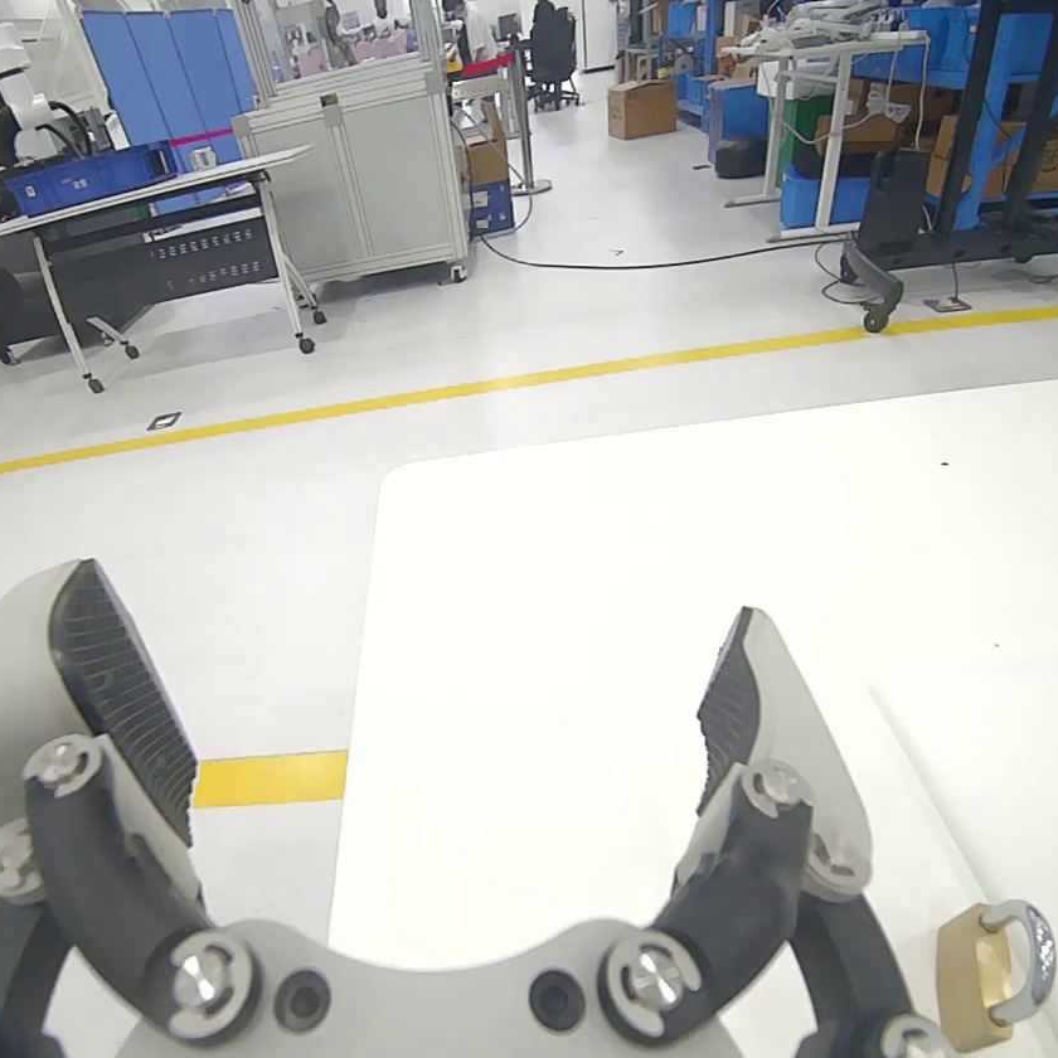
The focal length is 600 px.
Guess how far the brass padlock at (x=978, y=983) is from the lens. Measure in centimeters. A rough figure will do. 19
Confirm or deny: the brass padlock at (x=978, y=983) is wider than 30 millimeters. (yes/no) Yes
